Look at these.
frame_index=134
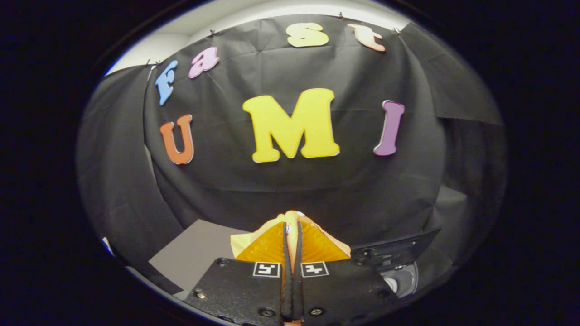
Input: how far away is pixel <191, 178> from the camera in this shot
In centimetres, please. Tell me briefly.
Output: Looking through the camera, pixel <191, 178> is about 68.1cm away.
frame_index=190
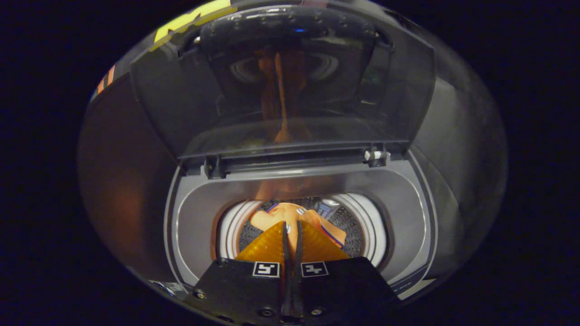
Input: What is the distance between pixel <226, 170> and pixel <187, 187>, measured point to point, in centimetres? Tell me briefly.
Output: The estimated distance from pixel <187, 187> to pixel <226, 170> is 7.1cm.
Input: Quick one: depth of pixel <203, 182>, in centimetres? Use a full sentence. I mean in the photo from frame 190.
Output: From the look of it, pixel <203, 182> is 16.9cm from the camera.
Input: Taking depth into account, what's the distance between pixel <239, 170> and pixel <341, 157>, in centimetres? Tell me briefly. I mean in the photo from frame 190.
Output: The distance of pixel <239, 170> from pixel <341, 157> is about 13.8cm.
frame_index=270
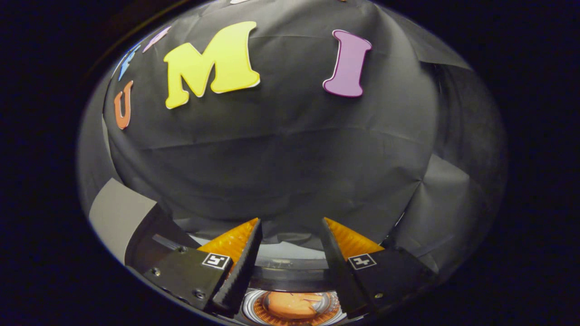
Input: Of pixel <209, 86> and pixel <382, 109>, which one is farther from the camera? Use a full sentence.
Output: Between pixel <382, 109> and pixel <209, 86>, the one lying at greater depth is pixel <382, 109>.
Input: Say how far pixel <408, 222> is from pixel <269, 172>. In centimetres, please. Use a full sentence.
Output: The actual distance between pixel <408, 222> and pixel <269, 172> is close to 62.9cm.
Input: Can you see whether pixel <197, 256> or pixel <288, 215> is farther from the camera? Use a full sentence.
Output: Between pixel <197, 256> and pixel <288, 215>, the greater distance from the camera belongs to pixel <288, 215>.
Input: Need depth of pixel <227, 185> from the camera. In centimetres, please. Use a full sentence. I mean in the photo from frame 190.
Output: From where the picture was taken, pixel <227, 185> is about 17.8cm away.
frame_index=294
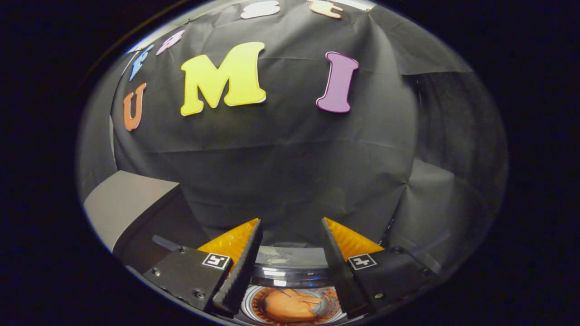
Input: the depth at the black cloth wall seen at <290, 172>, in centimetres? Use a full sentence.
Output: The photo places the black cloth wall seen at <290, 172> at a depth of 61.0cm.
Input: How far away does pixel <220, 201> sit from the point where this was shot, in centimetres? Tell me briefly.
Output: Measured from the camera, pixel <220, 201> is 66.4cm away.
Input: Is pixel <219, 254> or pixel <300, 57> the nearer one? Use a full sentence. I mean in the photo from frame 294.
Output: Of pixel <219, 254> and pixel <300, 57>, the shallower in depth is pixel <219, 254>.
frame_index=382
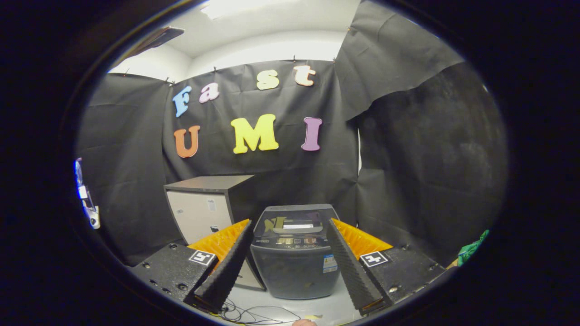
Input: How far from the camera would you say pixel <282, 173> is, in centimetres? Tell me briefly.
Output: Along the camera's viewing axis, pixel <282, 173> is 112.3cm out.
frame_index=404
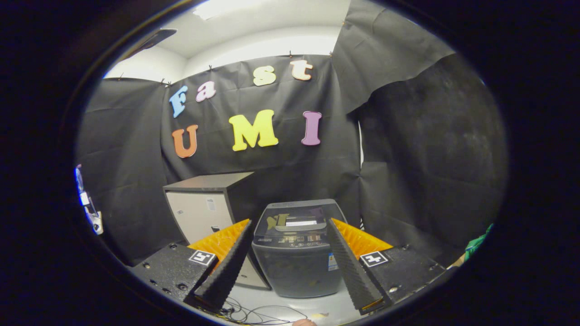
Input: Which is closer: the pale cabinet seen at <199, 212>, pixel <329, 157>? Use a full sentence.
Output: Of pixel <329, 157> and the pale cabinet seen at <199, 212>, the one nearer the lens is the pale cabinet seen at <199, 212>.
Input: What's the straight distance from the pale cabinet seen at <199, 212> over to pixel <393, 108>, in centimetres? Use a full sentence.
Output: The 3D distance between the pale cabinet seen at <199, 212> and pixel <393, 108> comes to 100.9cm.
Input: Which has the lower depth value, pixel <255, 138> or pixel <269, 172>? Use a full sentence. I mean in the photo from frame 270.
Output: When pixel <255, 138> and pixel <269, 172> are compared by distance to the camera, the closer is pixel <255, 138>.
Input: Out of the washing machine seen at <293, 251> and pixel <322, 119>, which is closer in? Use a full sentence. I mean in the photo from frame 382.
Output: Comparing how far the washing machine seen at <293, 251> and pixel <322, 119> are from the camera, the nearer is the washing machine seen at <293, 251>.
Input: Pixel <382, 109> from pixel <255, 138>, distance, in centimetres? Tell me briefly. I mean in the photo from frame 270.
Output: The distance from pixel <382, 109> to pixel <255, 138> is 43.5cm.
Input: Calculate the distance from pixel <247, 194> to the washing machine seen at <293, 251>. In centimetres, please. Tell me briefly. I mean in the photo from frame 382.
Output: Pixel <247, 194> and the washing machine seen at <293, 251> are 36.6cm apart.
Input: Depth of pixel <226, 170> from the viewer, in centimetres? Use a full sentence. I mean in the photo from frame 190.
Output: The distance from the camera to pixel <226, 170> comes out to 18.3cm.
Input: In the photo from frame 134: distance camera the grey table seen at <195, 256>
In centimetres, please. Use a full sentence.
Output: The grey table seen at <195, 256> lies at roughly 22.3cm from the camera.
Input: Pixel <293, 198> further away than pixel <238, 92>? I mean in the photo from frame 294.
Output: Yes
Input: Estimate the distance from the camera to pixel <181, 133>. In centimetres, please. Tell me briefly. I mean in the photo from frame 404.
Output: Pixel <181, 133> appears at a camera distance of 99.7cm.
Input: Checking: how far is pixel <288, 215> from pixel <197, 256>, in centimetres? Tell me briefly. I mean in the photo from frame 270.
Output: distance from pixel <288, 215> to pixel <197, 256> is roughly 72.9cm
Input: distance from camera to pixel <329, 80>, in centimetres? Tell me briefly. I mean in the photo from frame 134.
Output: In camera coordinates, pixel <329, 80> has a depth of 45.7cm.
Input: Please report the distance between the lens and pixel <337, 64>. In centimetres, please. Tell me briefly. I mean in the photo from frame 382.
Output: The depth at pixel <337, 64> is 90.6cm.
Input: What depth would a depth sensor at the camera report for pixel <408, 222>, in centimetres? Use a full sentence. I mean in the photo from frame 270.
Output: Relative to the camera, pixel <408, 222> sits at a depth of 41.3cm.
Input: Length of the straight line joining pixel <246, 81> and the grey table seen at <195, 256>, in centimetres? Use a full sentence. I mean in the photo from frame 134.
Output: Between pixel <246, 81> and the grey table seen at <195, 256>, the distance is 70.6cm.
